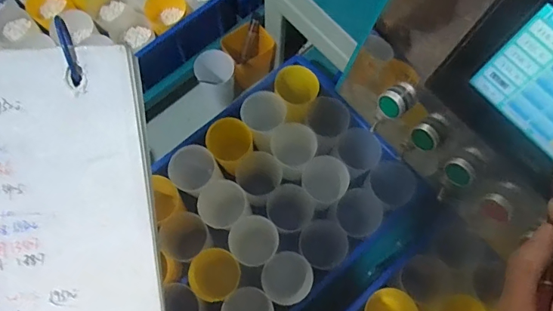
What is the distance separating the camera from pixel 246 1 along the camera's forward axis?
71.9cm

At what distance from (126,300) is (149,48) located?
509 millimetres

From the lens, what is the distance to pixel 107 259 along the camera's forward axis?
0.616 feet

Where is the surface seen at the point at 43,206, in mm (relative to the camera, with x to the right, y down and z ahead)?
(-98, 21, 181)

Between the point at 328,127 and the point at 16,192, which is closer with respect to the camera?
the point at 16,192

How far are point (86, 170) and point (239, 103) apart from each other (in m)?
0.43

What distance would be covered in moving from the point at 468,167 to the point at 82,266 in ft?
1.10

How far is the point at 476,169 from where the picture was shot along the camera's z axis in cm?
39.8

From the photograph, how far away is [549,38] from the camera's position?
27.9cm

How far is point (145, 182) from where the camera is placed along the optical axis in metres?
0.19

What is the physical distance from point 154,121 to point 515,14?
0.60 meters

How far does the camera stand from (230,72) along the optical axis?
2.302ft

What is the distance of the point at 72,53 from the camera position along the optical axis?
6.70 inches

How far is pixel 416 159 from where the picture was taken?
437 millimetres

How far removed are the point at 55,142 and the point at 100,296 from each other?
70 millimetres

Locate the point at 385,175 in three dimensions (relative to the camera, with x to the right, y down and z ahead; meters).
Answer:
(0.147, 0.027, 0.579)

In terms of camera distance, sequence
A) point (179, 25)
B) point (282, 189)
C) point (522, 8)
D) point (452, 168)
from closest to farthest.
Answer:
point (522, 8) < point (452, 168) < point (282, 189) < point (179, 25)

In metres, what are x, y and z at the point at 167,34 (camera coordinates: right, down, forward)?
(-0.164, -0.183, 0.650)

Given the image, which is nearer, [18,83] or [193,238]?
[18,83]

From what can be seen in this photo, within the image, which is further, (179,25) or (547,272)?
(179,25)

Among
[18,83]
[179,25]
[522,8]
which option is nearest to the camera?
[18,83]

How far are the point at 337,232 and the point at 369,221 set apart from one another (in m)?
0.06

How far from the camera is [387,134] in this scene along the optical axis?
1.464 ft
